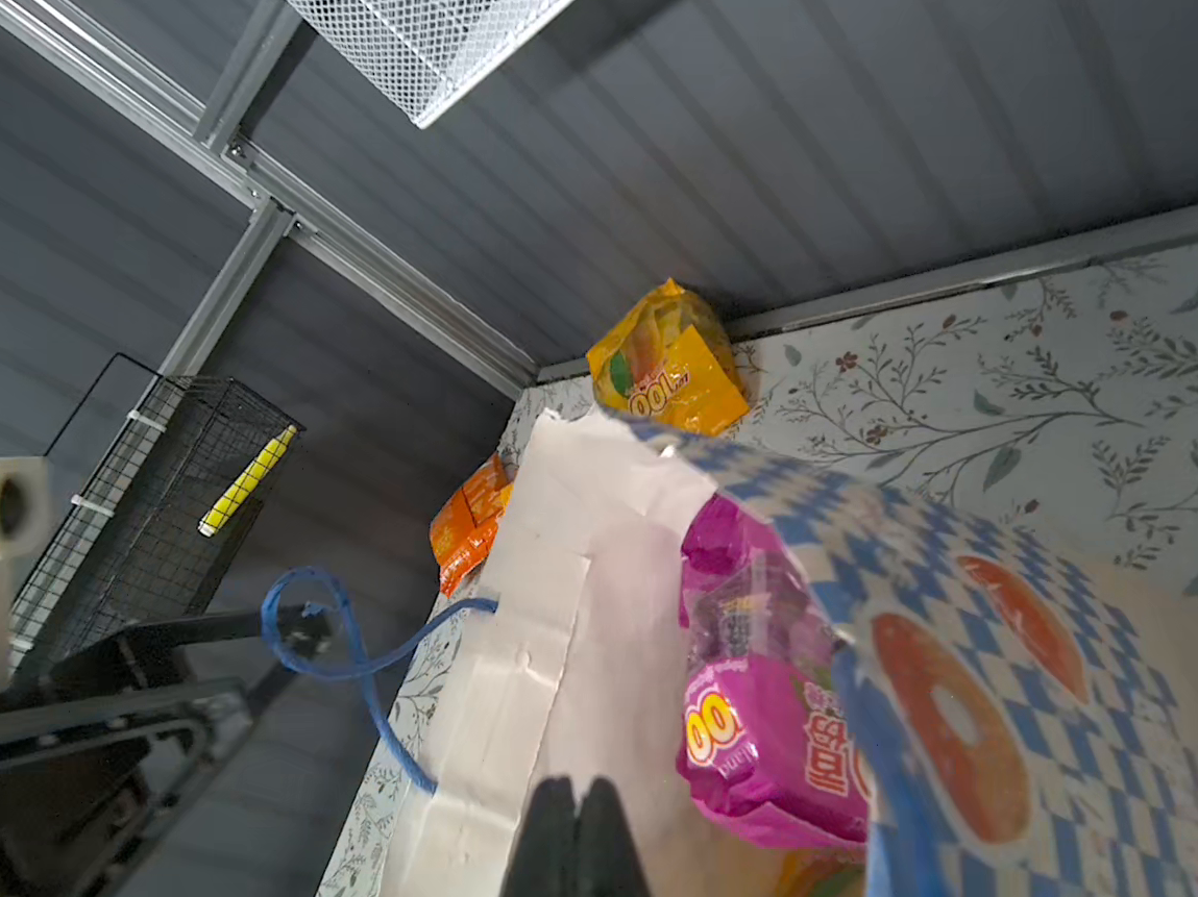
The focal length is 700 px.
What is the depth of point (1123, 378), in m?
0.406
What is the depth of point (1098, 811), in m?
0.170
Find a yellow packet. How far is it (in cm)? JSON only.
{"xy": [659, 365], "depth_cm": 66.7}
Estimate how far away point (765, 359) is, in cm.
63.9
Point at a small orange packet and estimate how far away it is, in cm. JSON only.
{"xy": [464, 525], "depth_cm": 82.0}
